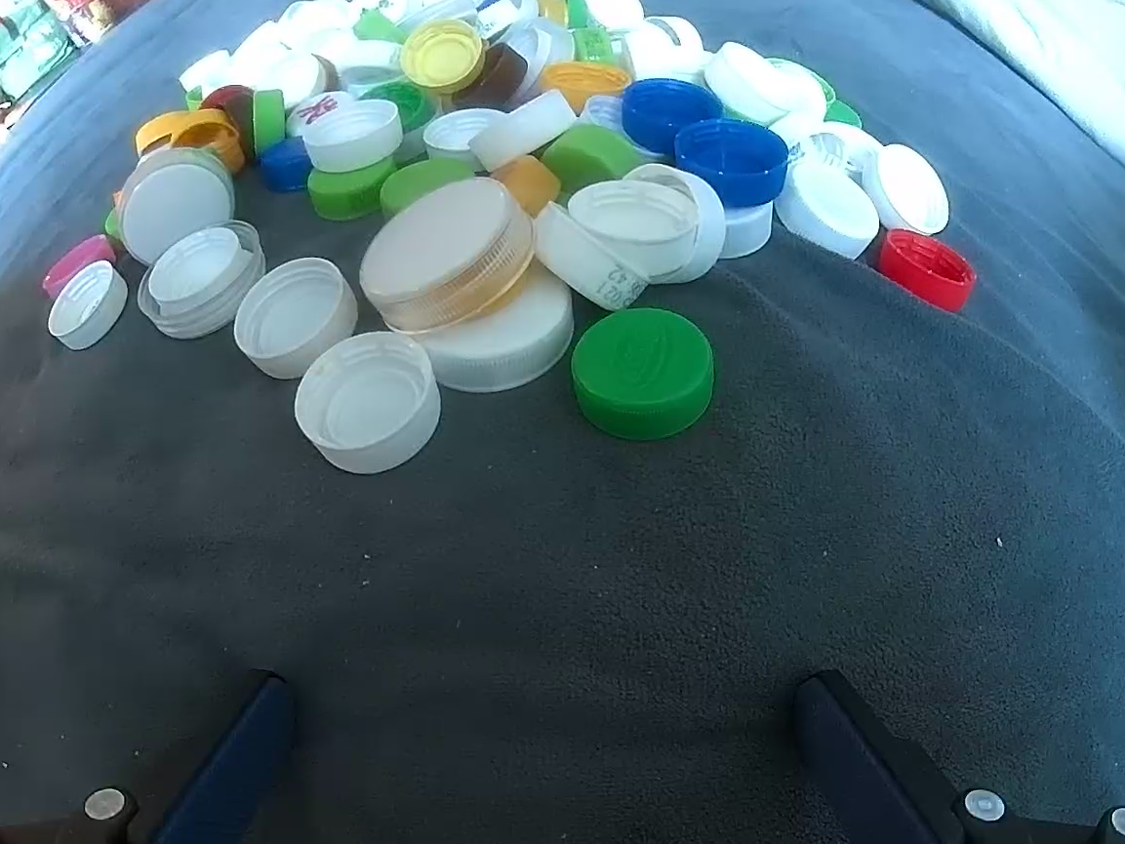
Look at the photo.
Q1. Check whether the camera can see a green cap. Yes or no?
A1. yes

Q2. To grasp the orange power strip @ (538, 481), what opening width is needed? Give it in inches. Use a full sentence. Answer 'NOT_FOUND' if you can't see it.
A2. NOT_FOUND

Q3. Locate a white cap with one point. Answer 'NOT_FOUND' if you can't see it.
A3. (369, 402)

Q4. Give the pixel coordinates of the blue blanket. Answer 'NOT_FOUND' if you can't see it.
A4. (553, 569)

